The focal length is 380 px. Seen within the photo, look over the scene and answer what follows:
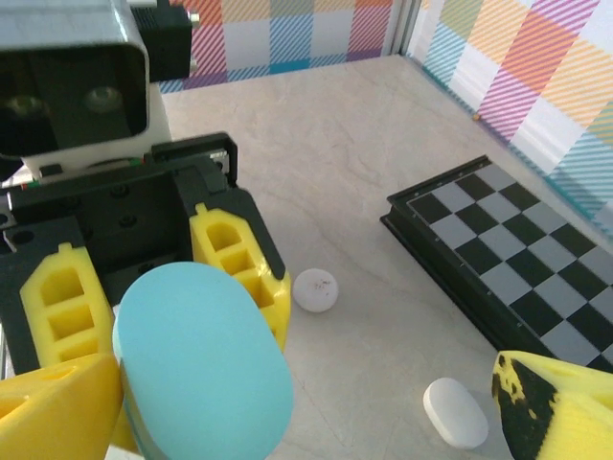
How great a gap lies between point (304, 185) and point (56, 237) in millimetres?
413

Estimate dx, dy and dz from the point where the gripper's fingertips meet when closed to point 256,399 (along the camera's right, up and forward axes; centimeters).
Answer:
(-1.3, -0.7, 0.1)

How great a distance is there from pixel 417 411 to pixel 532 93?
509mm

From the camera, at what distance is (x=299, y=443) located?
330mm

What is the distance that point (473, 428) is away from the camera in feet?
1.058

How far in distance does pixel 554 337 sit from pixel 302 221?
0.976 feet

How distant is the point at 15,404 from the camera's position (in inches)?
2.76

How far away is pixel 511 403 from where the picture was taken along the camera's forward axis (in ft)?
0.280

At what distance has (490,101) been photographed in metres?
0.651

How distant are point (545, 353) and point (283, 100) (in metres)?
0.523

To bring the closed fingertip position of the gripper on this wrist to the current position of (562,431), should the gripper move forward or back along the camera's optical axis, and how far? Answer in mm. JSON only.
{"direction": "back", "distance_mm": 23}

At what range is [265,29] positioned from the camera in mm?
691

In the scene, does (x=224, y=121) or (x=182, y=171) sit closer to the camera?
(x=182, y=171)

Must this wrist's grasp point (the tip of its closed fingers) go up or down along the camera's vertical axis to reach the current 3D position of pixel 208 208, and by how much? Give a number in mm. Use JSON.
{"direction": "up", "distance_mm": 44}

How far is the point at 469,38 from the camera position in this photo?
0.656 metres

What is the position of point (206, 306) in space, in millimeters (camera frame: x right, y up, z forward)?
(-26, -20, 103)

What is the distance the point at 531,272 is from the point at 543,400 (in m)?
0.390

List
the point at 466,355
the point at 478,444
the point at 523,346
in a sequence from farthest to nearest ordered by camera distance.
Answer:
the point at 466,355, the point at 523,346, the point at 478,444

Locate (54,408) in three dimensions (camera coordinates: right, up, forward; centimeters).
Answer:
(-4.6, -3.3, 6.9)

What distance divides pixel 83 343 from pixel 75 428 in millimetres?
40

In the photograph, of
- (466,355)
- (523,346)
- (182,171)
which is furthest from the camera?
(466,355)

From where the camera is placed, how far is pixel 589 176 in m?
0.530

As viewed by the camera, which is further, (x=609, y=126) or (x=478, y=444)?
(x=609, y=126)

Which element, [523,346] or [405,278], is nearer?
[523,346]

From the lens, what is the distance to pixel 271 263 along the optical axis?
133mm

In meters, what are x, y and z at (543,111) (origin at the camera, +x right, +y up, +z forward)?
(0.369, 0.183, 0.569)

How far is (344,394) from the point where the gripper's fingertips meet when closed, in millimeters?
293
